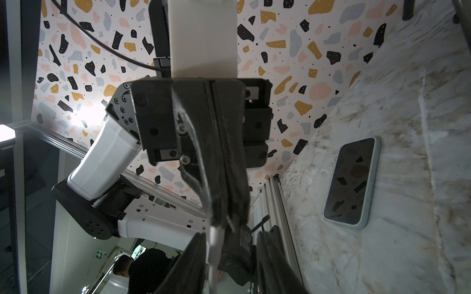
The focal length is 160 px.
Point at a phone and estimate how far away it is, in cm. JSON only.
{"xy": [350, 191], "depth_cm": 27.5}
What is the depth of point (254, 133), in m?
0.14
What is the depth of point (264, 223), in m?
0.48
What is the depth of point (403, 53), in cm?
31.7
